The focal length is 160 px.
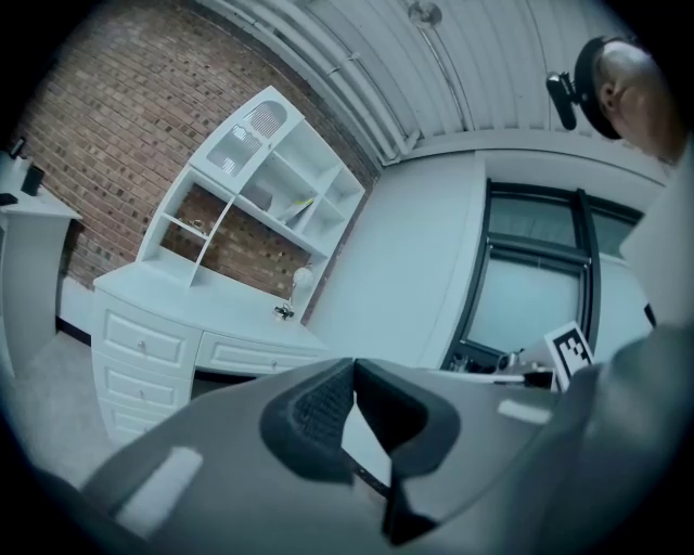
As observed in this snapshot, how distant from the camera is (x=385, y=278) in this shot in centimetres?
119.4

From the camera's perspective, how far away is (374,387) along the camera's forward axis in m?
0.081

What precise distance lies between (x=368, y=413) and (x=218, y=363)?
25.76 inches

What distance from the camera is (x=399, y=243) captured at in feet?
4.097

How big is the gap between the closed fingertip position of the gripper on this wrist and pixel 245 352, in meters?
0.636

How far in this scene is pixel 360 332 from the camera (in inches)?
44.46

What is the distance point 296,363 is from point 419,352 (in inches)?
26.46

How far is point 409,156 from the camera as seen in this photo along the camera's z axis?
1485mm

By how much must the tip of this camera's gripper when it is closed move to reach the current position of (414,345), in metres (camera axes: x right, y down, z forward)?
(0.364, 0.354, 0.783)

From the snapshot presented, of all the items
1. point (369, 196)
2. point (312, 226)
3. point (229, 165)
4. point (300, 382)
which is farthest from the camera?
point (369, 196)

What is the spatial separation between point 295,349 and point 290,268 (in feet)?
2.493

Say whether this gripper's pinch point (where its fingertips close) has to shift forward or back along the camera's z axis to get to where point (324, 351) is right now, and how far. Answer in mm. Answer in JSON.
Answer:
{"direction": "forward", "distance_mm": 709}

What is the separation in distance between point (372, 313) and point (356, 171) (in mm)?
1430

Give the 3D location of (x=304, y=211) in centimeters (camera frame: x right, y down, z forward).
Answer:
(-31.5, -42.9, 102.1)

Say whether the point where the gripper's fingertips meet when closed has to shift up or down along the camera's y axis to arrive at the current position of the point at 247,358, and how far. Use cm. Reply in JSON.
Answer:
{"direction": "down", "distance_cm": 26.6}

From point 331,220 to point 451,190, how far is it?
105.2cm

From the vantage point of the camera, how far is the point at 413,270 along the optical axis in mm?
1089

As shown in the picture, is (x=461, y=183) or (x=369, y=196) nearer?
(x=461, y=183)

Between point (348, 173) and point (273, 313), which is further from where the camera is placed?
point (348, 173)

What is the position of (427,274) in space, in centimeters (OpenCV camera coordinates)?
(50.0, -1.1, 102.1)

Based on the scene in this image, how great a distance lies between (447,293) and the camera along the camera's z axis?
884 mm

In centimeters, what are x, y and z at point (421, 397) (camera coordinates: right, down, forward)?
(2.8, 5.0, 5.5)

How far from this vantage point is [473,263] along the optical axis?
0.878m

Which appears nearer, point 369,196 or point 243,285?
point 243,285

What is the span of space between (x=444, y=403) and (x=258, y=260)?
1.276 metres

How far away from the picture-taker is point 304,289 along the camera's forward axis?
3.812 feet

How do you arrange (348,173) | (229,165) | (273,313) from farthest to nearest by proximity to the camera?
(348,173) > (273,313) > (229,165)
